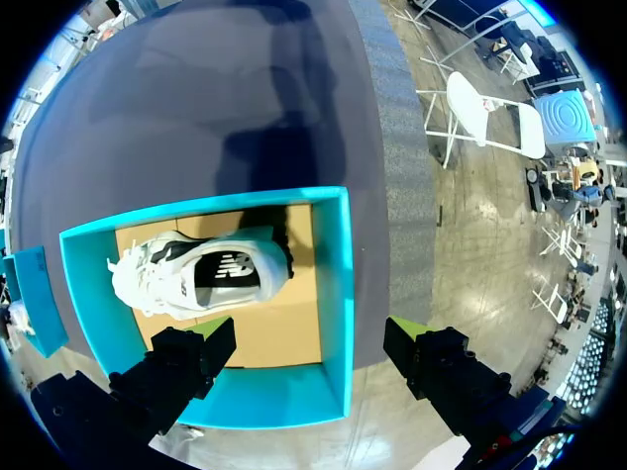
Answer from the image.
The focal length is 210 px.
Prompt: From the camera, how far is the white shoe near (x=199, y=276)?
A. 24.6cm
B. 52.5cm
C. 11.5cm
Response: A.

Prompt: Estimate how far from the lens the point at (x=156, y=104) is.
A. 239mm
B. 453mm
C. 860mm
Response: A.

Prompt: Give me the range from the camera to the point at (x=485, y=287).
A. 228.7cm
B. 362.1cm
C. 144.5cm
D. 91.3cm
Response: C.

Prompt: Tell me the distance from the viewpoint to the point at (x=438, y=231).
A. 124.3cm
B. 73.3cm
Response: A.

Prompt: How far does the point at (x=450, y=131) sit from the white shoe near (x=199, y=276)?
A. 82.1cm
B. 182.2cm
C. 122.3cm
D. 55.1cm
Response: C.

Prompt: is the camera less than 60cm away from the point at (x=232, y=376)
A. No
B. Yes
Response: B.

